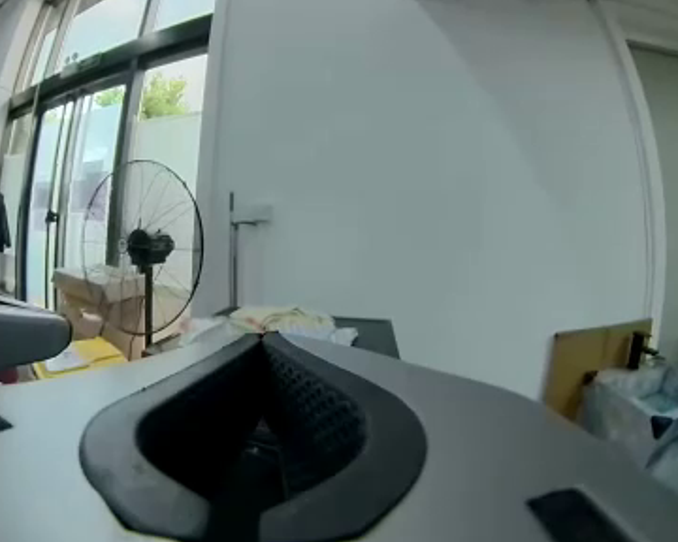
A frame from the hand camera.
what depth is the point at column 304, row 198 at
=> 1.2m
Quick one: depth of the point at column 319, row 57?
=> 1.1m
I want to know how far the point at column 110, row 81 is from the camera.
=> 1.5m
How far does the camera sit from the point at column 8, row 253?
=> 1.8m
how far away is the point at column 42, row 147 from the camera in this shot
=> 1.7m
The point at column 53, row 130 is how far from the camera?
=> 1.6m
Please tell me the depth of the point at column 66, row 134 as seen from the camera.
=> 1.6m
